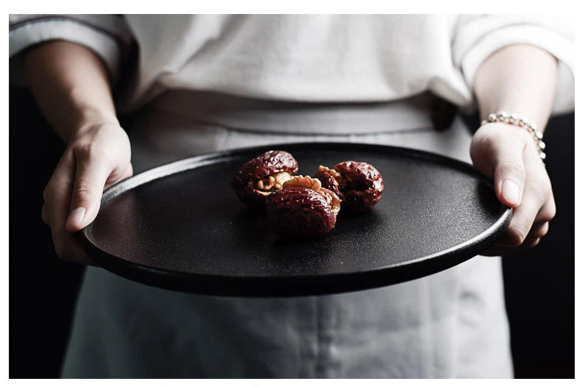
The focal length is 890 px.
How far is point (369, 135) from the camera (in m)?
0.70
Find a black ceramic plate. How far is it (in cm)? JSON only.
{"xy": [259, 263], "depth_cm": 52.1}
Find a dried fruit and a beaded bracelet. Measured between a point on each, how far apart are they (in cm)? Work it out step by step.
Dried fruit: at (303, 208), depth ≈ 54.5 cm
Beaded bracelet: at (520, 123), depth ≈ 65.2 cm
Gap across the image ≈ 17.1 cm
Depth gap = 65.2 - 54.5 = 10.7 cm
Distance = sqrt(gap across the image^2 + depth gap^2) = sqrt(17.1^2 + 10.7^2) = 20.2 cm
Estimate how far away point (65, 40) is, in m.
0.72
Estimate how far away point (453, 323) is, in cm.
70.9
